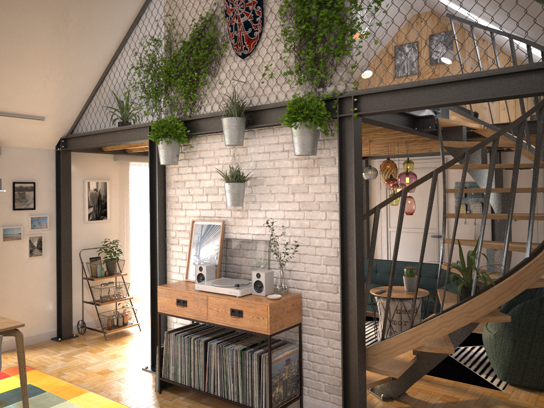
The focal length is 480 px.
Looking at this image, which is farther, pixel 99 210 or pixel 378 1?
pixel 99 210

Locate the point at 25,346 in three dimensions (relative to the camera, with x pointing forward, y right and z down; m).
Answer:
(5.83, -2.93, 1.69)

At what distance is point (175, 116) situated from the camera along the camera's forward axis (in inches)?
182

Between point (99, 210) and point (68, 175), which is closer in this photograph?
point (68, 175)

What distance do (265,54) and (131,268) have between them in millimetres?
4091

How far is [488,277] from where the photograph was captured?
3.48 meters

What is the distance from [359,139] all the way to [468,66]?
4.97 m

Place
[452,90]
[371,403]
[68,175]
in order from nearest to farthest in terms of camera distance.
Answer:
[452,90] < [371,403] < [68,175]

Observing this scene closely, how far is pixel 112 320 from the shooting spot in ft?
20.4

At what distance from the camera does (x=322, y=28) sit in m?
3.71

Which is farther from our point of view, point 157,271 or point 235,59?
point 157,271

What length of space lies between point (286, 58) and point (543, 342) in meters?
3.25

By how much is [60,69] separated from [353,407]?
14.4 feet

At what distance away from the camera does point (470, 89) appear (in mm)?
3098

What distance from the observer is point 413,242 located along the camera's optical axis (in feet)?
27.1

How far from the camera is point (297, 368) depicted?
395 cm

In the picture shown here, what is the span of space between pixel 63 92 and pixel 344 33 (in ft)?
11.3

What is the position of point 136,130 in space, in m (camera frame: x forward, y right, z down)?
(5.17, -1.46, -0.79)

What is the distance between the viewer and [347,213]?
367cm

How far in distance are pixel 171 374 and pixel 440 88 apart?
10.6 feet

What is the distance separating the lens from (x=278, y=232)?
4.11 meters

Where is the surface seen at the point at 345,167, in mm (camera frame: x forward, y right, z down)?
(3665, 558, -274)

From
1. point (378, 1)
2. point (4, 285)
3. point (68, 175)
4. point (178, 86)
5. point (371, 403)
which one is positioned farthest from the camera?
point (68, 175)
